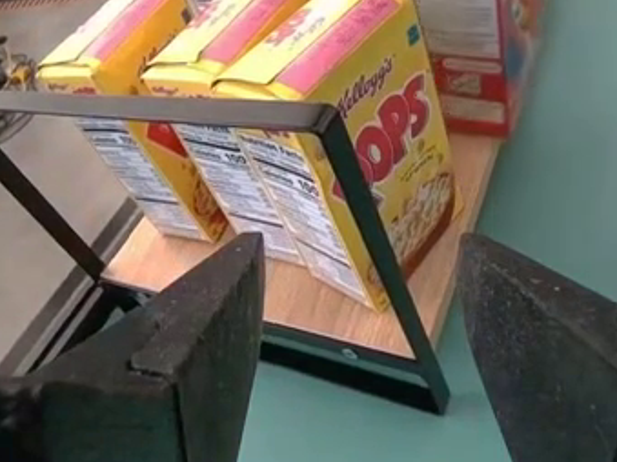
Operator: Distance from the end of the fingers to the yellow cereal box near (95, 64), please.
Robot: 188 millimetres
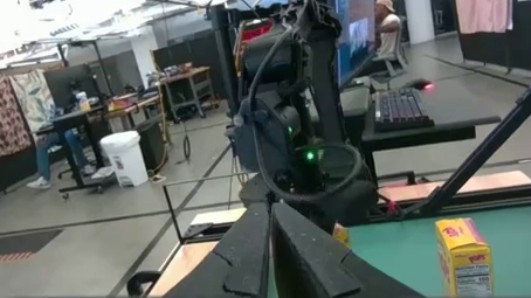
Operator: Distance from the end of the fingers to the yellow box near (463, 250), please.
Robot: 414 millimetres
